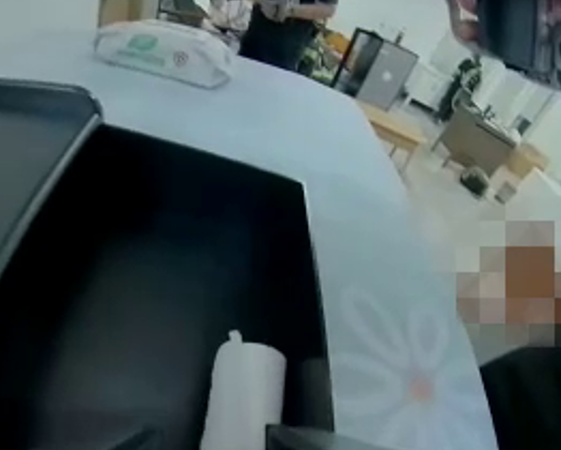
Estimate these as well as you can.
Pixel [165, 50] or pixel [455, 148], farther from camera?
Pixel [455, 148].
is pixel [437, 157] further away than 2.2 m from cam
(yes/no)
Yes.
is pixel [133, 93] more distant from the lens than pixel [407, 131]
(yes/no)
No.
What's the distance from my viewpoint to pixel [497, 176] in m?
3.27 m.
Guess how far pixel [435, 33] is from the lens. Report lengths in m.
3.75 m.
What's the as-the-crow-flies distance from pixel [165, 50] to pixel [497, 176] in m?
3.79 m.
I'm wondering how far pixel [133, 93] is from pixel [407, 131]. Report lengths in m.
2.64 m.
